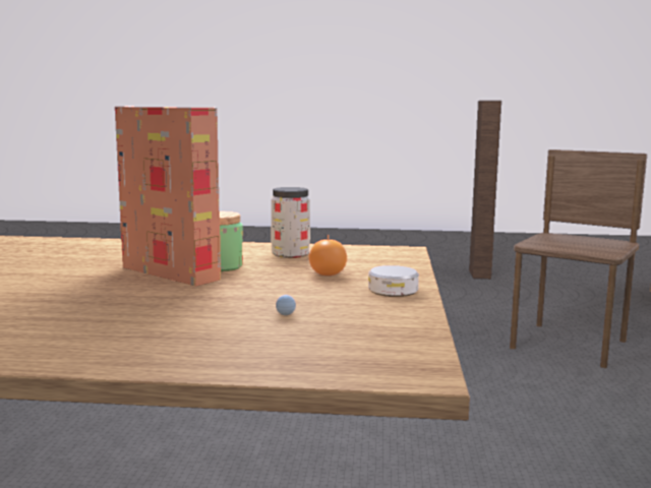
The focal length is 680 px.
Question: Estimate depth: the jar @ (290, 222). In cm, please. Digits only.
Answer: 139

Question: The box @ (169, 192) — depth, in cm? Digits only.
Answer: 119

Question: What distance is the surface at (187, 144) from the camera at, in cm? Digits only.
Answer: 114

Question: Less than 60 centimetres between the lens and the ball @ (286, 305)?
Answer: No.

